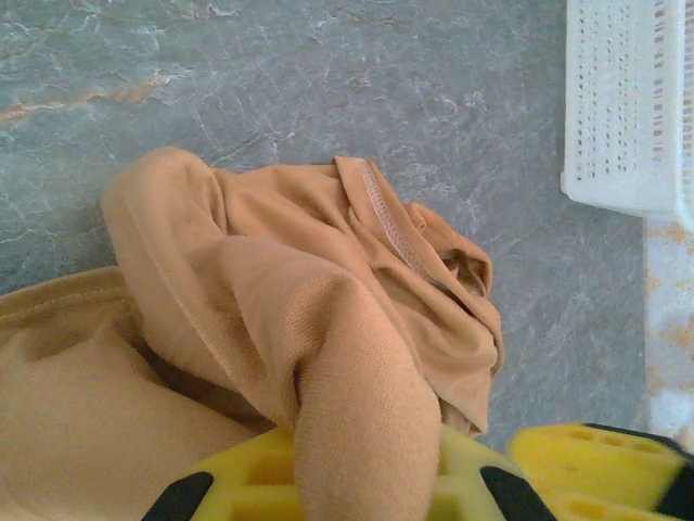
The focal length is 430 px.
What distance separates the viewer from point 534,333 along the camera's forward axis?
389 millimetres

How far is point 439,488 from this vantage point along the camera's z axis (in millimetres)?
63

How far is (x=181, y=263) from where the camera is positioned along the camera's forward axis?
0.129 metres

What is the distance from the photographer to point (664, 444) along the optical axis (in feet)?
0.606

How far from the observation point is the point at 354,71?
10.41 inches

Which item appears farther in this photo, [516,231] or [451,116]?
[516,231]

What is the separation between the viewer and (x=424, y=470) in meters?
0.064

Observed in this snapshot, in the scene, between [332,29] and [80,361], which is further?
[332,29]

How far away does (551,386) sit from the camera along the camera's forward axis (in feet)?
1.340

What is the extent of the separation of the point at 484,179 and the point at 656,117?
0.135 metres

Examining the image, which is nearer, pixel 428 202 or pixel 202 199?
pixel 202 199

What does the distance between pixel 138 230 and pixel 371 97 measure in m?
0.186

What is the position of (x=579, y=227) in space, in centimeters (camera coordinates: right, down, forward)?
(24.7, -3.5, 44.0)

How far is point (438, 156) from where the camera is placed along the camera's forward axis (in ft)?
1.020

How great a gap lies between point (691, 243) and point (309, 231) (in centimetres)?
60.2

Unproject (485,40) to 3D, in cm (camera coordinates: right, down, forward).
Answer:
(11.7, -18.0, 34.4)

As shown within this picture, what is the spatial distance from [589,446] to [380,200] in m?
0.146
